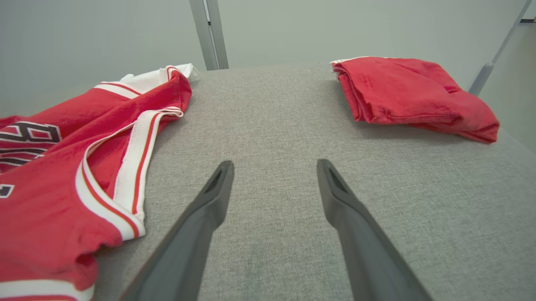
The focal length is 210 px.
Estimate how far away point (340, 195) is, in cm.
8.2
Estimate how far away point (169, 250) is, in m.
0.060
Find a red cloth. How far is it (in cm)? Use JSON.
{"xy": [400, 90], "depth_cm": 21.1}
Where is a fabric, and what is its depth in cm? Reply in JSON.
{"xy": [444, 187], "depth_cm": 17.9}
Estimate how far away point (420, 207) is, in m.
0.166
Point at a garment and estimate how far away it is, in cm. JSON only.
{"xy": [77, 149], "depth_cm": 19.4}
